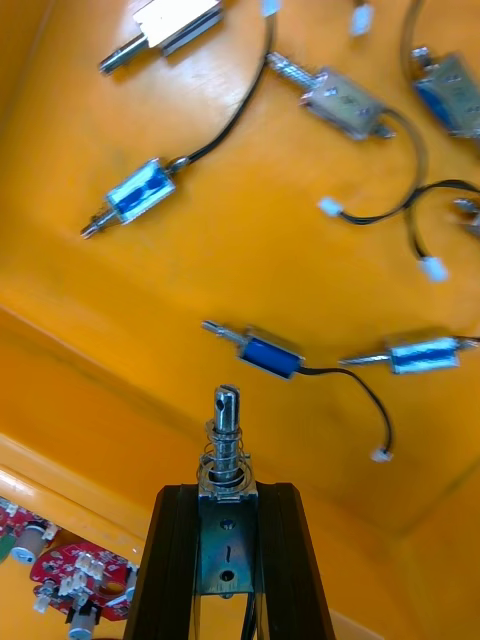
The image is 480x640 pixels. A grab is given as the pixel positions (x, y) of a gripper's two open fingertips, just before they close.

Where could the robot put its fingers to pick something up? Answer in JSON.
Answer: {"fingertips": [[235, 369], [267, 311]]}

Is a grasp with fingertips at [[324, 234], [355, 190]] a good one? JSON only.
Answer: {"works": true}

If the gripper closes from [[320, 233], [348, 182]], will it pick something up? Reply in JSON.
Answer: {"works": true}

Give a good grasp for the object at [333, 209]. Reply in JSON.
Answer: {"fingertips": [[316, 238], [352, 177]]}

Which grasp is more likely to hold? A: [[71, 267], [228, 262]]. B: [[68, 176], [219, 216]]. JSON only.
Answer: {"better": "B", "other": "misses"}

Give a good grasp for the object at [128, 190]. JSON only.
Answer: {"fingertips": [[110, 161], [159, 234]]}

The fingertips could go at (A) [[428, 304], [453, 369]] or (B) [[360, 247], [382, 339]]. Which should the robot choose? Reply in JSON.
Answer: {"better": "A", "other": "finger_hits_object"}

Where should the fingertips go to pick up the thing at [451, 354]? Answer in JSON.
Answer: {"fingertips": [[388, 317], [396, 383]]}

